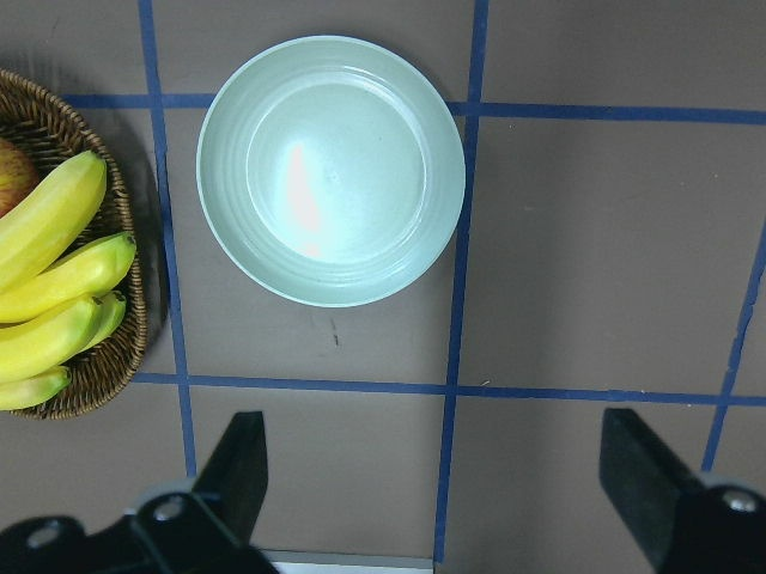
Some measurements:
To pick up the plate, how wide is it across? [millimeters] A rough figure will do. My estimate is 196 millimetres.
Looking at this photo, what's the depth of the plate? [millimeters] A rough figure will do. It's roughly 423 millimetres from the lens.
